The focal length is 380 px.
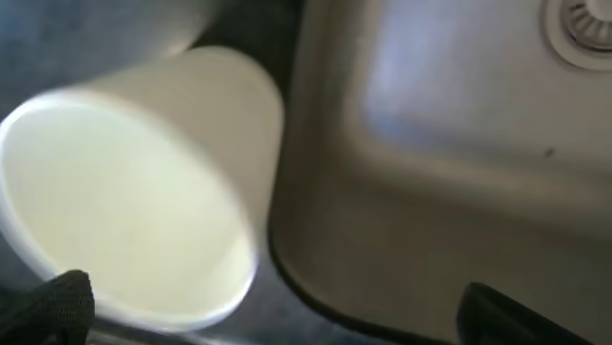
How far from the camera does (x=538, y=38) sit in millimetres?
148

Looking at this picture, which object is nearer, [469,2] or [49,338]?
[49,338]

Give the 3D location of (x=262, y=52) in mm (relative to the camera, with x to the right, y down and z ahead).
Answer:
(-19, -52, 163)

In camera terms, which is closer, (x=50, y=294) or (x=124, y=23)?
(x=50, y=294)

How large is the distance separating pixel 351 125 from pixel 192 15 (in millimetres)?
85

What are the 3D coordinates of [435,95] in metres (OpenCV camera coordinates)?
(0.054, -0.032, 0.162)

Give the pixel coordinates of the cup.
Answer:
(130,188)

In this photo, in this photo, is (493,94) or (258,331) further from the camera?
(258,331)

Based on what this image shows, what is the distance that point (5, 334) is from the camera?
0.062 meters

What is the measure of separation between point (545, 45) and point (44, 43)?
0.218m

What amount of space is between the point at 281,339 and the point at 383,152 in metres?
0.167

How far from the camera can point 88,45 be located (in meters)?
0.171

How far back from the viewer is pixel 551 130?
164mm

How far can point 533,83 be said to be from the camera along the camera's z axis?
0.509 feet

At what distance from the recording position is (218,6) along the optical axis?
155 mm

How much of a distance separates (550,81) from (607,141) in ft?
0.126

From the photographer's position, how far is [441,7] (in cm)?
14.9

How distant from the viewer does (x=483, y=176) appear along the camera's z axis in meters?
0.181
